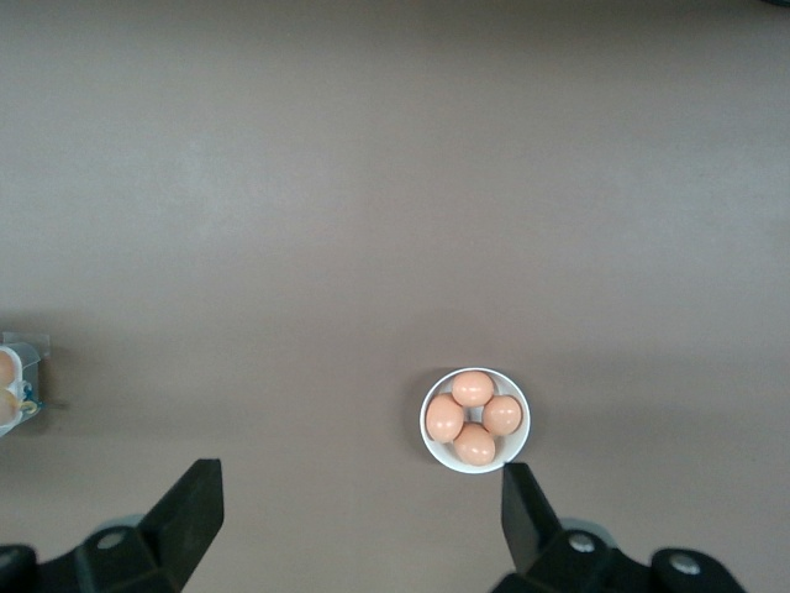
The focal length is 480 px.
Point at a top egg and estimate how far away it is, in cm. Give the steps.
Position in the image: (473, 386)
Edges: (452, 389), (493, 389)
Apparent span = 493 - 452 = 41 px
Real span ~ 4.4 cm
Depth = focal length * real span / apparent span = 480 * 4.4 / 41 = 51.5 cm
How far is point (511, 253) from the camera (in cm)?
54.3
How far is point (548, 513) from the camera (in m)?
0.117
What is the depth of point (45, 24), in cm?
53.7
